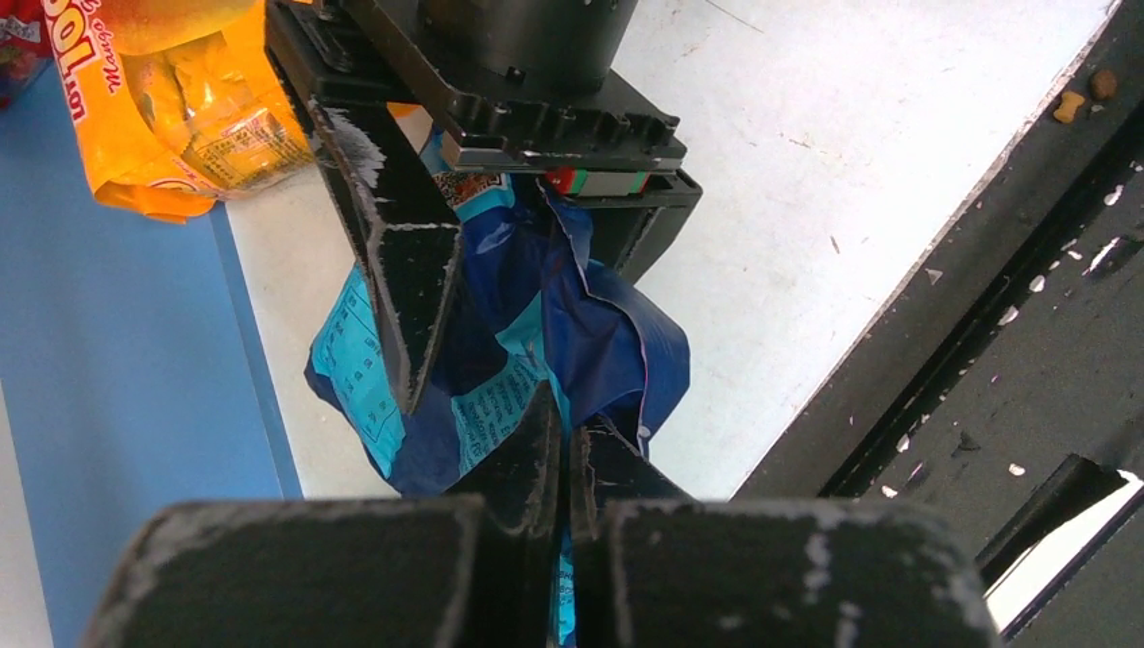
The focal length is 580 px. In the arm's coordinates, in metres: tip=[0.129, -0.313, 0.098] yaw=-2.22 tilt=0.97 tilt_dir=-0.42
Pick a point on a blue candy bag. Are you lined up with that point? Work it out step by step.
Blue candy bag: at (540, 299)
Spot straight below the gripper: (642, 381)
Error right in the image ~ 0.000 m
Error up in the image ~ 0.024 m
Image right, in the arm's axes = (cos(yaw), sin(yaw)) = (cos(-2.22), sin(-2.22)) = (-0.605, -0.797)
Image up, in the arm's axes = (-sin(yaw), cos(yaw)) = (0.797, -0.605)
Move = error right * image right + error up * image up = 0.000 * (-0.605, -0.797) + 0.024 * (0.797, -0.605) = (0.019, -0.015) m
Target = tip + move = (0.129, -0.313) + (0.019, -0.015) = (0.148, -0.328) m
Length of the move = sqrt(0.019**2 + (-0.015)**2) = 0.024 m
Lined up (within 0.02 m)? 0.024 >= 0.02, so no
